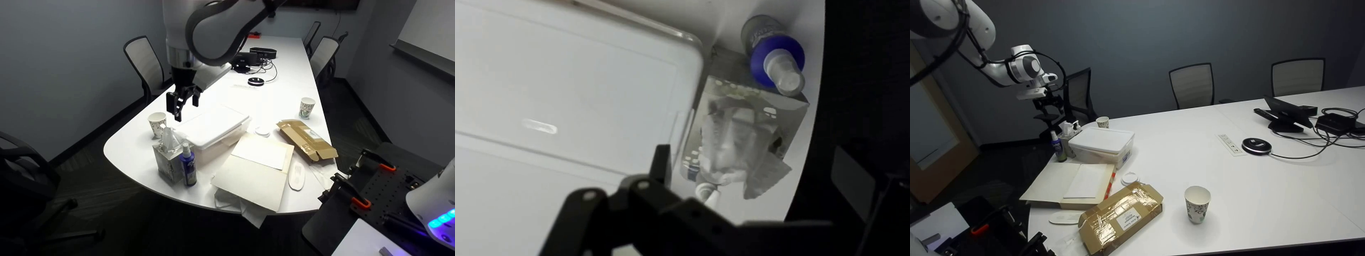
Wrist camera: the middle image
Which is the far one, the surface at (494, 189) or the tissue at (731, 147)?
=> the surface at (494, 189)
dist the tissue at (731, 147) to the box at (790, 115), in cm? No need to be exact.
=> 7 centimetres
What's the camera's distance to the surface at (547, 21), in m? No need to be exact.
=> 0.29 metres
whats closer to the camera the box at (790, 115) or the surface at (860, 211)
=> the surface at (860, 211)
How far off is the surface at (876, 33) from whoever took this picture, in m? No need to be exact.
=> 1.05 metres
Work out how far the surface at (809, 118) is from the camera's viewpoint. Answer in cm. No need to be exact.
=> 43 centimetres
